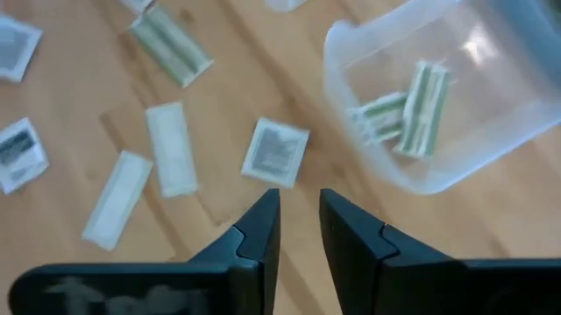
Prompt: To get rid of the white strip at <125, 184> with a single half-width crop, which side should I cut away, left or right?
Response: left

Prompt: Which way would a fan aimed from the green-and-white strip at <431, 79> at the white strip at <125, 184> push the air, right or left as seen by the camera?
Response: left

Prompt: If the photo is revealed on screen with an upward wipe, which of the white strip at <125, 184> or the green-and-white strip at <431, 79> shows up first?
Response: the white strip

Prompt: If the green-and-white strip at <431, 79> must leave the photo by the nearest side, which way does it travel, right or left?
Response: right

